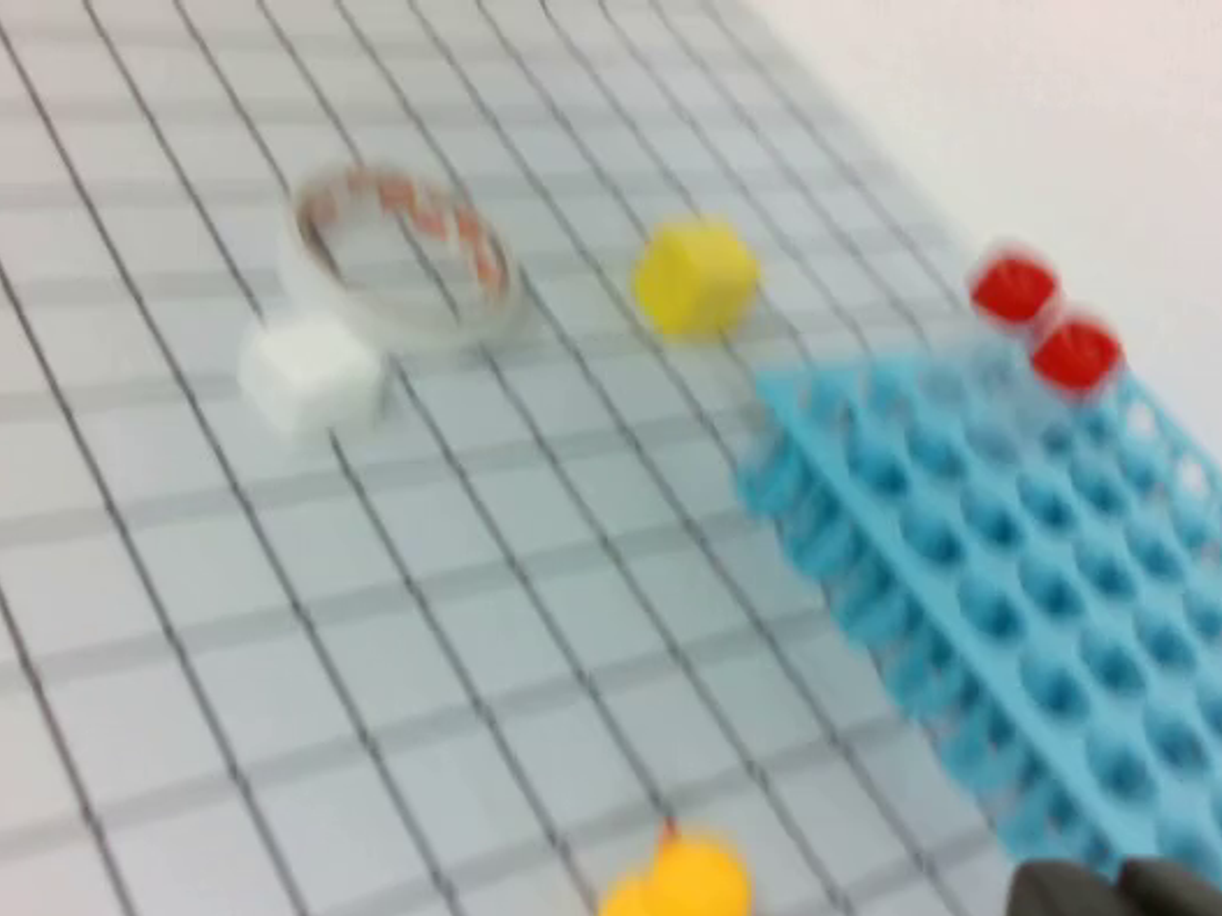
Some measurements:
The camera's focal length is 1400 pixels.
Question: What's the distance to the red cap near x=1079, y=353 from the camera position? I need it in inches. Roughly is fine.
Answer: About 19 inches

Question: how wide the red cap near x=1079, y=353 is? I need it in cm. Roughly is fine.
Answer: About 3 centimeters

